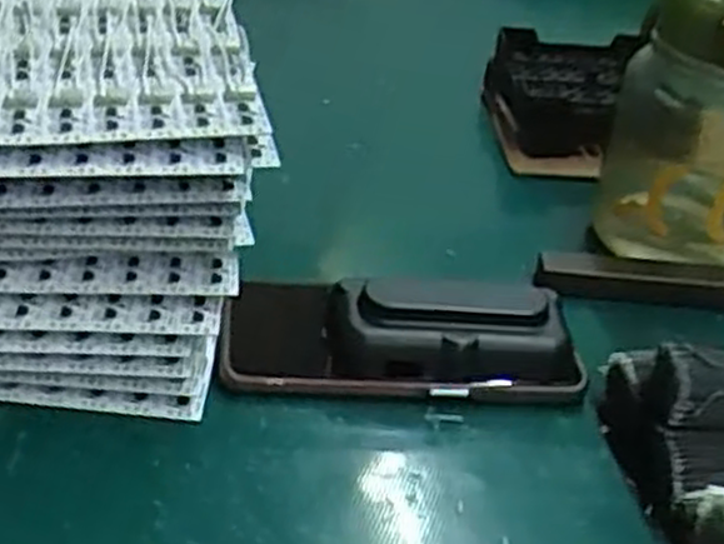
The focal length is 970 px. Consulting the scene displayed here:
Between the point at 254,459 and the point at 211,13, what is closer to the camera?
the point at 254,459

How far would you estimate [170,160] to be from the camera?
14.88 inches

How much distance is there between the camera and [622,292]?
50.8cm

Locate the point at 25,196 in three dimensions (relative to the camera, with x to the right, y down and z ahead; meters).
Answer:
(-0.133, -0.030, 0.376)

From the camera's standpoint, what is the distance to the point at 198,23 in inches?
18.16

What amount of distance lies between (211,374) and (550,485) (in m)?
0.150

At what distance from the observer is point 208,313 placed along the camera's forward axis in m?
0.407

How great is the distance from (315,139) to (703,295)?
907mm

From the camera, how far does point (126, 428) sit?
40.0 cm

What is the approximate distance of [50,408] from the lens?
40.1 centimetres

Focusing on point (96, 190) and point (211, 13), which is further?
point (211, 13)

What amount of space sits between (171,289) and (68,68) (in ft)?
0.356

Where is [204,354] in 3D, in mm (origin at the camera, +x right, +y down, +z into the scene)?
(-69, 36, 423)

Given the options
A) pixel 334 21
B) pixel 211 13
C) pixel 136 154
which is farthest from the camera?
pixel 334 21

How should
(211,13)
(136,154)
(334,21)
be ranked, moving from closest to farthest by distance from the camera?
(136,154), (211,13), (334,21)

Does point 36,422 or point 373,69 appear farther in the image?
point 373,69

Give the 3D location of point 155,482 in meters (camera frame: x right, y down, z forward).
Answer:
(-0.080, 0.081, 0.375)

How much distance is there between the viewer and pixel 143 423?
15.84 inches

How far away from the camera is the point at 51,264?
40.5 cm

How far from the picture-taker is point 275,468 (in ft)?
1.292

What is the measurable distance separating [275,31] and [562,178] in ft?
2.317

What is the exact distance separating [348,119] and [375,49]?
0.443 feet

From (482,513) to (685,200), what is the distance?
0.258 metres
